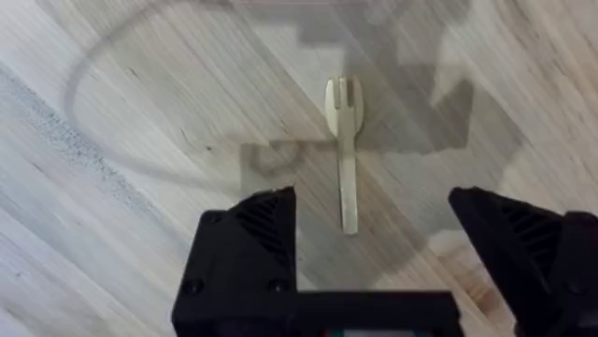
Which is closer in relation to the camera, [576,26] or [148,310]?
[576,26]

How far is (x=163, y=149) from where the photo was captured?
238 millimetres

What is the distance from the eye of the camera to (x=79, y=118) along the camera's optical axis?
23.2 cm

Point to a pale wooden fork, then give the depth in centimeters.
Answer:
(345,151), 23.4 centimeters

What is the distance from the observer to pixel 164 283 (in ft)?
0.91

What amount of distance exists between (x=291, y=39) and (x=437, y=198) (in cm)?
15.1

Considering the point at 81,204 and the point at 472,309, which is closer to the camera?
the point at 81,204

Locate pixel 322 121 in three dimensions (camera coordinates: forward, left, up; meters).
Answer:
(0.229, -0.018, 0.034)

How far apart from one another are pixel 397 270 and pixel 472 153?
10.5 cm

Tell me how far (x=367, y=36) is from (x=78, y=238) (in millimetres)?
259

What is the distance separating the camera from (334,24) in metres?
0.21

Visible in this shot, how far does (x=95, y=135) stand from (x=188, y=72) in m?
0.08

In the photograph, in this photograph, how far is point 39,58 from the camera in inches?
8.60

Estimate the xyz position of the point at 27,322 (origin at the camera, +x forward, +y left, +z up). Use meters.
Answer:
(0.295, 0.233, -0.130)

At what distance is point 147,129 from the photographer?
9.19 inches

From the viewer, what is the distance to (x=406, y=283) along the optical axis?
10.79 inches

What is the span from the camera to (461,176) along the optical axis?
0.793 feet

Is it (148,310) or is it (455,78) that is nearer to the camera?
(455,78)
